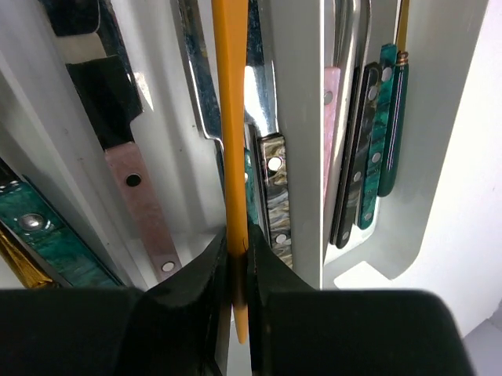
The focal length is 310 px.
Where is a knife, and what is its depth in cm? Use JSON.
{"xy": [27, 213], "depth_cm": 9.4}
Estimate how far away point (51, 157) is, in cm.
9.6
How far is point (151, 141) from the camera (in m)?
0.110
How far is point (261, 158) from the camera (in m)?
0.134
